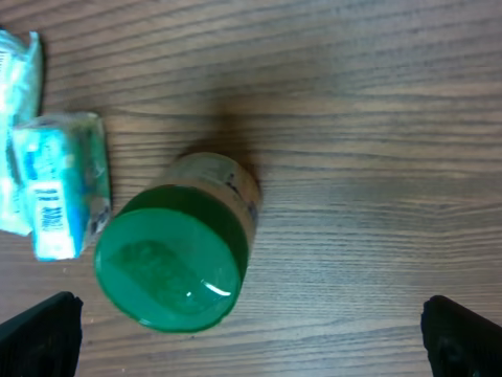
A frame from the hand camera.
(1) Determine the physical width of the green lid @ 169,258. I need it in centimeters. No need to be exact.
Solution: 6
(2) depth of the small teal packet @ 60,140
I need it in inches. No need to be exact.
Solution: 7
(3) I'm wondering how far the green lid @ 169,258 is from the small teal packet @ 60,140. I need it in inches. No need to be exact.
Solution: 3
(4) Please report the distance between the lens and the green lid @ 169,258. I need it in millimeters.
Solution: 142
